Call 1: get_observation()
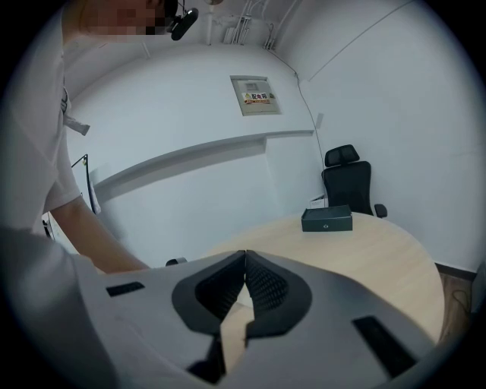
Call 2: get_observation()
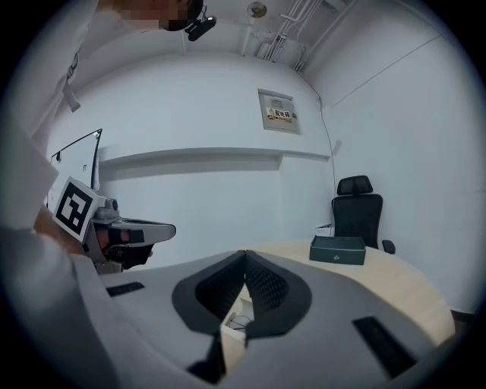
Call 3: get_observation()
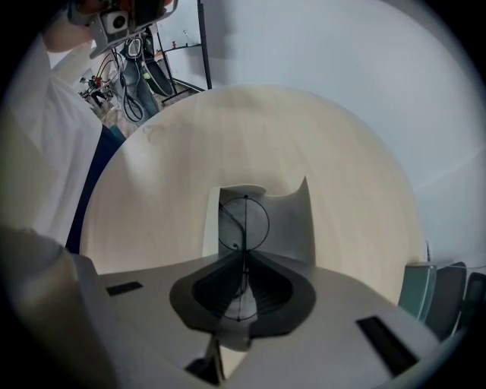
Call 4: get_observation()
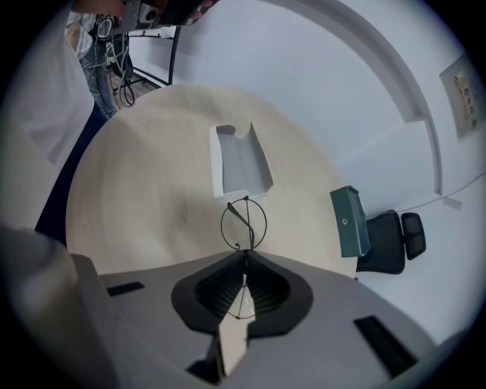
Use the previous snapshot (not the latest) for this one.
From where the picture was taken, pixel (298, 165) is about 0.156 m away.
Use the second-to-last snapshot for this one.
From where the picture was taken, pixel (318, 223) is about 0.129 m away.
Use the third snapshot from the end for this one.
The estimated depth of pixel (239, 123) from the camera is 0.906 m.
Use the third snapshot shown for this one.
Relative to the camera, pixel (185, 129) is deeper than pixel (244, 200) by 0.041 m.
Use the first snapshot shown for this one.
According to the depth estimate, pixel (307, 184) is 1.172 m from the camera.
